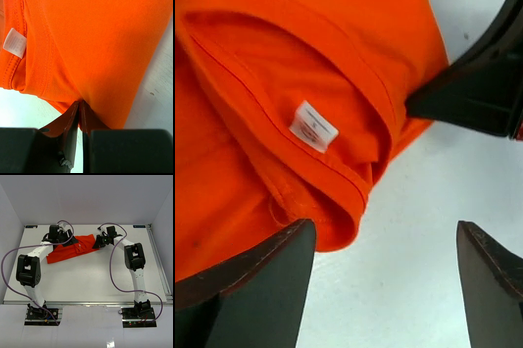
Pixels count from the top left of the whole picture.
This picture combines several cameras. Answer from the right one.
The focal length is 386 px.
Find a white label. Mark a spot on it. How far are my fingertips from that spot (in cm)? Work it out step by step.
Where the fingertips would meet: at (384, 229), depth: about 14.9 cm
White label: at (312, 125), depth: about 22.2 cm
Ahead = object depth - fingertip depth = 22.2 - 14.9 = 7.3 cm
Right of the fingertips: about -4.4 cm
Down from the fingertips: about -5.1 cm
Straight-line distance = sqrt(ahead^2 + right^2 + down^2) = sqrt(7.3^2 + (-4.4)^2 + (-5.1)^2) = 9.9 cm
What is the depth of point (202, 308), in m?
0.068
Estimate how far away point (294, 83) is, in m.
0.221
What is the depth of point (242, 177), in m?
0.225
